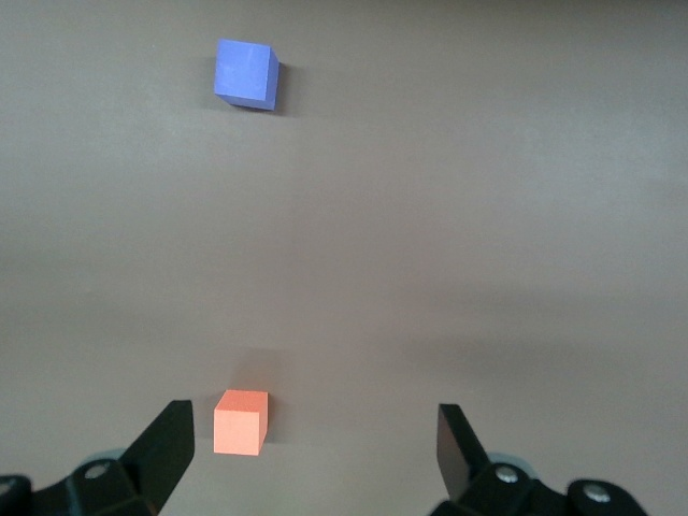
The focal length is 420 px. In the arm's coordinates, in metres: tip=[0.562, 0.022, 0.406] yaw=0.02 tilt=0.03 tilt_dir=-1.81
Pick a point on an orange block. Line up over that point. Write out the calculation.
Orange block: pixel (240, 425)
Spot straight below the gripper: (338, 259)
Gap right in the picture ≈ -0.131 m
Gap up in the picture ≈ -0.211 m
Picture right, in the arm's axes = (cos(yaw), sin(yaw)) = (cos(0.02), sin(0.02)) = (1.000, 0.020)
Picture up, in the arm's axes = (-sin(yaw), cos(yaw)) = (-0.020, 1.000)
Move = gap right × picture right + gap up × picture up = -0.131 × (1.000, 0.020) + (-0.211) × (-0.020, 1.000) = (-0.127, -0.214) m
Goal = tip + move = (0.562, 0.022) + (-0.127, -0.214) = (0.435, -0.192) m
Length of the move = √((-0.127)² + (-0.214)²) = 0.249 m
Lined up to begin with (within 0.02 m)? 0.249 ≥ 0.02, so no
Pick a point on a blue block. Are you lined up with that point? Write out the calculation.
Blue block: pixel (247, 67)
Spot straight below the gripper: (338, 259)
Gap right in the picture ≈ -0.097 m
Gap up in the picture ≈ 0.233 m
Picture right, in the arm's axes = (cos(yaw), sin(yaw)) = (cos(0.02), sin(0.02)) = (1.000, 0.020)
Picture up, in the arm's axes = (-sin(yaw), cos(yaw)) = (-0.020, 1.000)
Move = gap right × picture right + gap up × picture up = -0.097 × (1.000, 0.020) + 0.233 × (-0.020, 1.000) = (-0.102, 0.231) m
Goal = tip + move = (0.562, 0.022) + (-0.102, 0.231) = (0.460, 0.253) m
Length of the move = √((-0.102)² + 0.231²) = 0.253 m
Lined up (within 0.02 m)? 0.253 ≥ 0.02, so no
